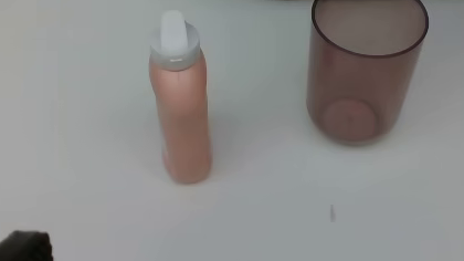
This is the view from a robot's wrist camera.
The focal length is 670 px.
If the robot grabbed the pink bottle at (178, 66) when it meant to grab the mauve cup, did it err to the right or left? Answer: Left.
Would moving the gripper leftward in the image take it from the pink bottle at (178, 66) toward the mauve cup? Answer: No.
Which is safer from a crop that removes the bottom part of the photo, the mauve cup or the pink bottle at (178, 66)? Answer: The mauve cup.
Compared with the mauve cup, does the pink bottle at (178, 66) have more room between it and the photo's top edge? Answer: Yes.
